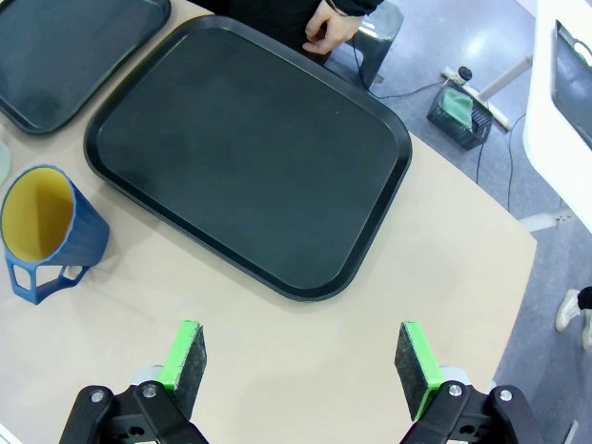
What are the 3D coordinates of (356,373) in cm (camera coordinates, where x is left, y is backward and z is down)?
(-6.6, -35.4, 16.7)

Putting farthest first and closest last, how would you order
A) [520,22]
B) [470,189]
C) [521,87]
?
1. [520,22]
2. [521,87]
3. [470,189]

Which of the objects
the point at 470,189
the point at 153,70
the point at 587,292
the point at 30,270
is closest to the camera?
the point at 30,270

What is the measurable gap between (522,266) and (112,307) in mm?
543

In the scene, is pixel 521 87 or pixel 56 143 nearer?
pixel 56 143

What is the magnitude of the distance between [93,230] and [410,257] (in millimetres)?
342

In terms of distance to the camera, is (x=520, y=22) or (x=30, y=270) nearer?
(x=30, y=270)

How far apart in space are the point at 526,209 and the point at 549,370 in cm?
91.0

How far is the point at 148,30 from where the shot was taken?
38.2cm

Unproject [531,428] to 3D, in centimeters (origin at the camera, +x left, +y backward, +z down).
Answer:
(-6.5, -6.6, 5.7)

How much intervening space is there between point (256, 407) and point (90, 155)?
1.068 feet

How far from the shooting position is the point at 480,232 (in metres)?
0.43

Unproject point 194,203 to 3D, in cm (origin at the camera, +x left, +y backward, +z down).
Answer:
(10.6, -35.2, -2.0)

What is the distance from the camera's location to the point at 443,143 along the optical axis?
1504mm

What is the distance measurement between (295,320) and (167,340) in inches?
5.32

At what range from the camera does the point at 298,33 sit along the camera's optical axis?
1.815 feet

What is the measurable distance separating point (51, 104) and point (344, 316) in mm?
439

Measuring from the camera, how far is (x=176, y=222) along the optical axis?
339 millimetres

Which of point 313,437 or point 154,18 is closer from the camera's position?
point 313,437

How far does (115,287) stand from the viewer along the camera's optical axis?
31.9 cm

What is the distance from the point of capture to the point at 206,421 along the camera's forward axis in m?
0.31

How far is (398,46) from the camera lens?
157.8cm

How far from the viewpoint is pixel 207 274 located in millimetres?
343
